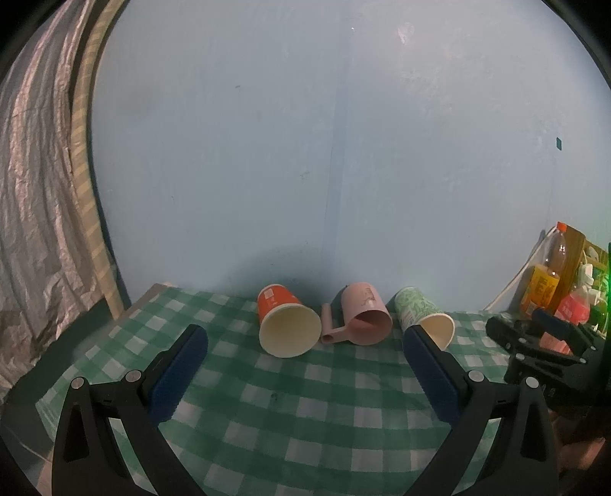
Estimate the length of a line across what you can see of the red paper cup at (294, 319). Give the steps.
Real span ≈ 8.3 cm
Endpoints: (259, 321), (320, 319)
Span in pixels = sqrt((320 - 259)^2 + (321 - 319)^2) = 61 px
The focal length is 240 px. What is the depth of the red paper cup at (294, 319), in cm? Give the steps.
Depth = focal length * real span / span in pixels = 240 * 8.3 / 61 = 32.7 cm
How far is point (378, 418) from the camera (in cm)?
22.9
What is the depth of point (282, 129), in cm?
33.3
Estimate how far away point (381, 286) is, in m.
0.43
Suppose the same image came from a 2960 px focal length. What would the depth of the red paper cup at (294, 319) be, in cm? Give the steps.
Depth = focal length * real span / span in pixels = 2960 * 8.3 / 61 = 402.8 cm
